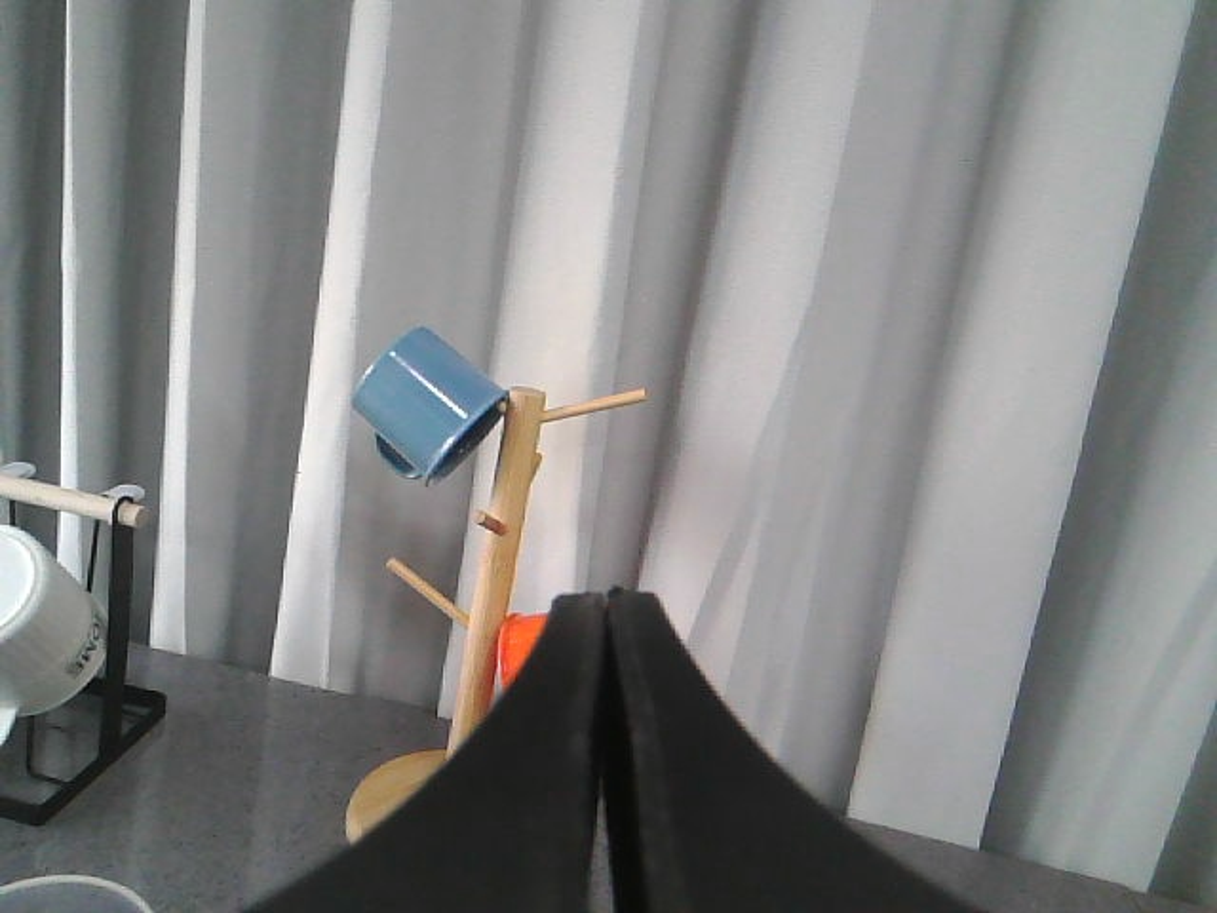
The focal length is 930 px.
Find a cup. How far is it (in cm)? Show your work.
Pixel: (428, 404)
Edge pixels: (377, 362), (470, 449)
Span in the image = √((470 − 377)² + (449 − 362)²) = 127 px
True span ≈ 7.3 cm
Depth = focal length × true span ÷ span in the image = 930 × 7.3 ÷ 127 = 53.5 cm
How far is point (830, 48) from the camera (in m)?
0.569
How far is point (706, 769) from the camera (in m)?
0.074
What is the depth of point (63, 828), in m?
0.544
